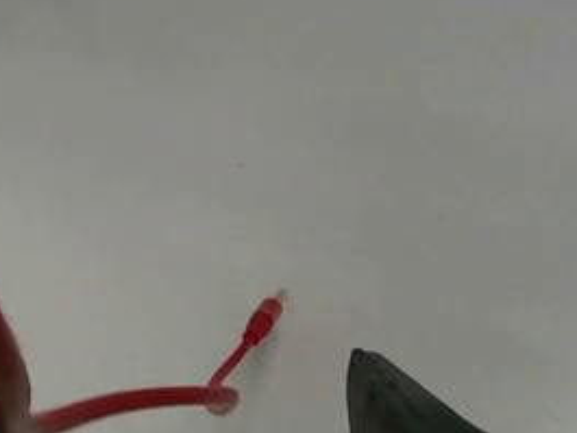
Which one is closer up, the spot at (377, 164) or the spot at (458, 377)? Closer: the spot at (458, 377)
Range to the spot at (205, 116)? The spot at (205, 116) sits about 318 millimetres away.
Where along the depth axis is the spot at (471, 401), counting from the camera? It's 240 millimetres away.
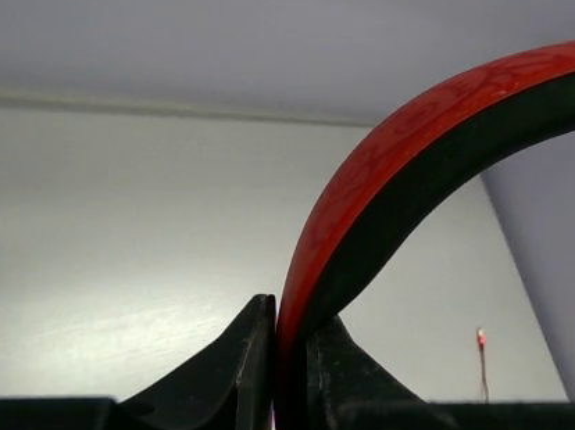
Which one is closer up, the spot at (260, 396) or the spot at (17, 64)? Closer: the spot at (260, 396)
Range to the spot at (489, 283)? The spot at (489, 283) sits about 877 millimetres away.
Where along the depth axis is the spot at (18, 31), counting from the camera? It's 523 millimetres away.
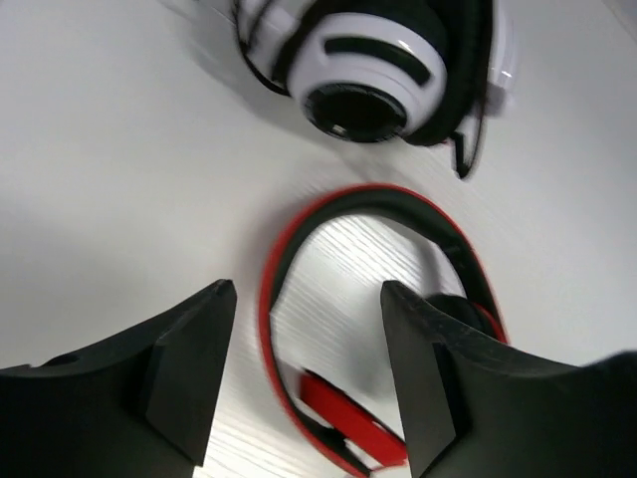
Which one is closer up, the spot at (328, 60) or the spot at (257, 253)? Closer: the spot at (328, 60)
Range to the spot at (169, 318)? The spot at (169, 318) sits about 102 millimetres away.
Where along the depth axis is the spot at (179, 121), counting from the camera? It's 260 millimetres away.
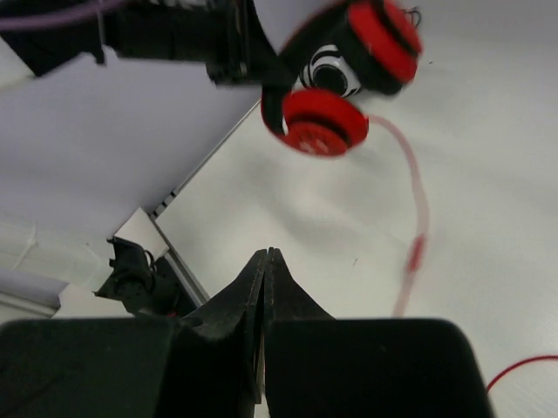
Which one is closer up, the spot at (384, 225) or the spot at (163, 225)? Closer: the spot at (384, 225)
Range to the spot at (80, 141)? The spot at (80, 141) sits about 665 millimetres away.
Where along the depth axis is the spot at (163, 266), counting from the camera? It's 642 millimetres away.
